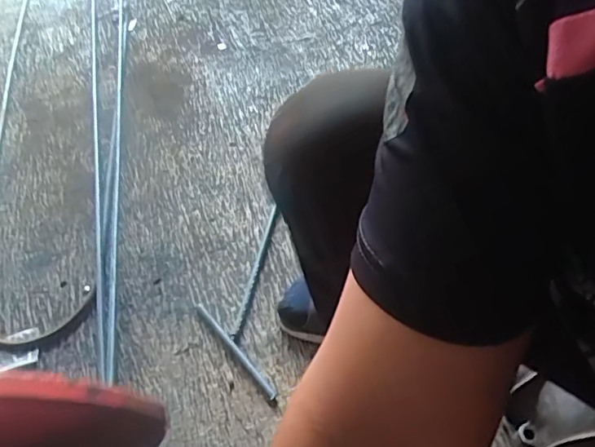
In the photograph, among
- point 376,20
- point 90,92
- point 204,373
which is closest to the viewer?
point 204,373

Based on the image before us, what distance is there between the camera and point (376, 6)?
1.399 meters

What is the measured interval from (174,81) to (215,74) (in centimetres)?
10.4

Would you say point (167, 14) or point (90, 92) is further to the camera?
point (167, 14)

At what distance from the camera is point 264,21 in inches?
54.05

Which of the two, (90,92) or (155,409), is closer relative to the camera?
(155,409)

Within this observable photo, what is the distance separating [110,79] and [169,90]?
0.606 ft

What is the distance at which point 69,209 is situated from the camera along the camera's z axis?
0.968 meters

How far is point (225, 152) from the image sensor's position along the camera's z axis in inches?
40.91

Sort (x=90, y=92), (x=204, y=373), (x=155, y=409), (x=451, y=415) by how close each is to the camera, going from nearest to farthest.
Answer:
(x=451, y=415), (x=155, y=409), (x=204, y=373), (x=90, y=92)

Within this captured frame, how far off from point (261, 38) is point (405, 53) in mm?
1184

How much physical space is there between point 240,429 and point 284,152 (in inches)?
17.66

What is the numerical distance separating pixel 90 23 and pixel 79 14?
5.0 centimetres

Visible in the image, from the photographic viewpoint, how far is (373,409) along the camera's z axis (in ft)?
0.768

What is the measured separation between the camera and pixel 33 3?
62.40 inches

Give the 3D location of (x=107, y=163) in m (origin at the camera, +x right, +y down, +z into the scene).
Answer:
(-0.385, -0.122, 1.020)

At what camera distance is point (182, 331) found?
768mm

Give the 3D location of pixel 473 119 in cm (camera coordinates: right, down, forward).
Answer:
(6.7, -3.9, 18.9)

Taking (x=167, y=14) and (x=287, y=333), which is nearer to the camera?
(x=287, y=333)

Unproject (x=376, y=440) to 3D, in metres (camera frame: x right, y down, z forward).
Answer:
(0.038, 0.102, 0.237)

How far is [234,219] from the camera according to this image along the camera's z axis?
0.917 meters

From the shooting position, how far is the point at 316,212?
0.411 m

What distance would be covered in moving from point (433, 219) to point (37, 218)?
0.924 meters
